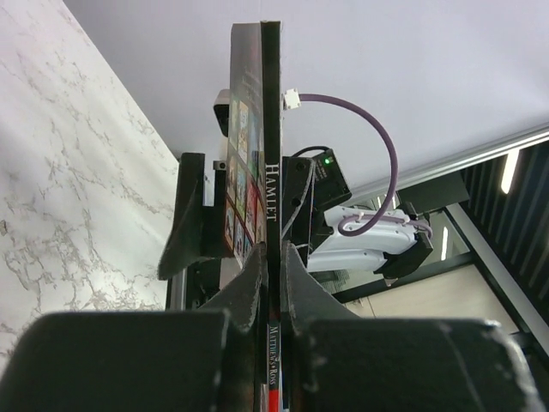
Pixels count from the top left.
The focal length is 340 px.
farther target (the spot at (202, 96), the spot at (485, 262)): the spot at (485, 262)
nearer of the spot at (190, 155) and the spot at (385, 366): the spot at (385, 366)
measured distance the spot at (71, 92) to the spot at (1, 148): 15.2 cm
camera proximity the spot at (1, 148) vs the spot at (459, 306): the spot at (1, 148)
true distance the spot at (485, 262) to the spot at (202, 96): 434.9 cm
